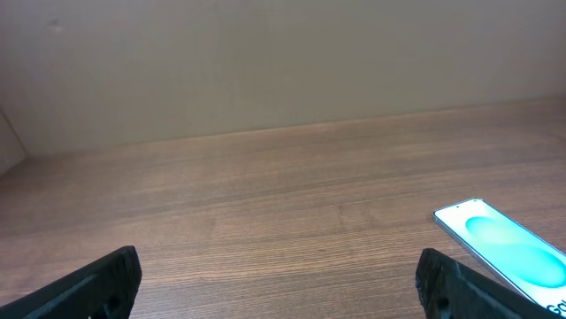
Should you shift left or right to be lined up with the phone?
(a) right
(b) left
(a) right
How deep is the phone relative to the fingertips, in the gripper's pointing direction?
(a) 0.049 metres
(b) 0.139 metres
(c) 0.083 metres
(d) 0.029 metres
(b) 0.139 metres
